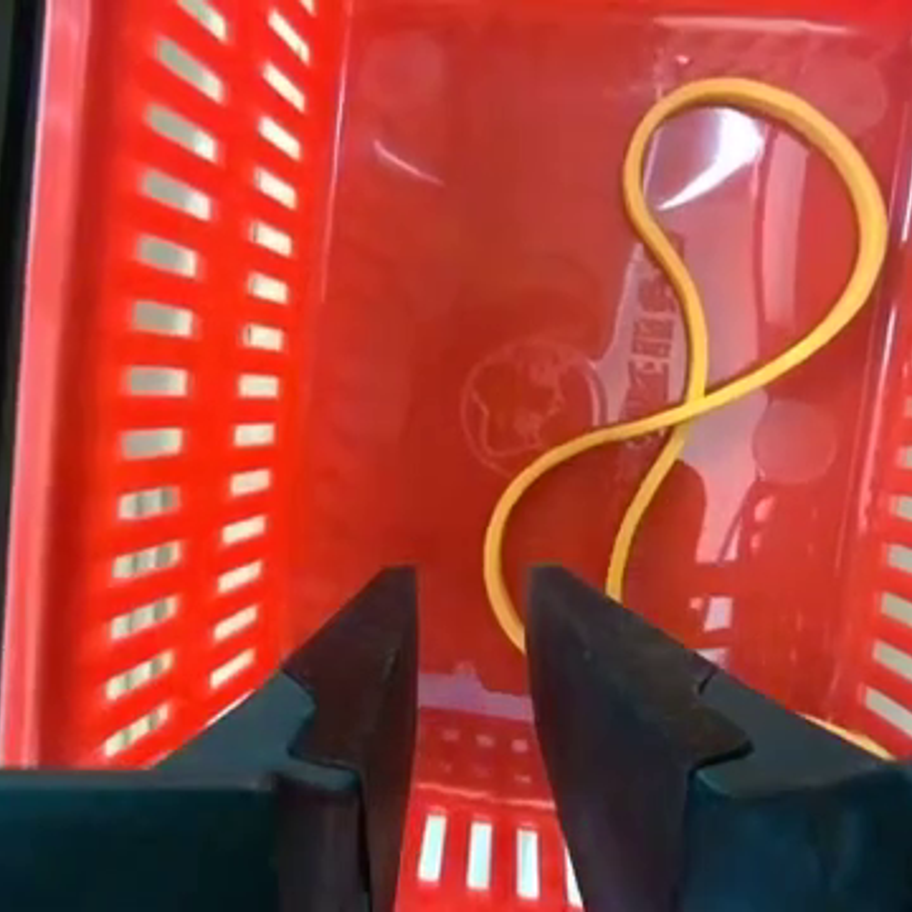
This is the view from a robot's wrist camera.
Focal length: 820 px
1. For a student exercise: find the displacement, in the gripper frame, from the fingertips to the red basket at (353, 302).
It's 2 centimetres to the left, 4 centimetres up and 3 centimetres forward.
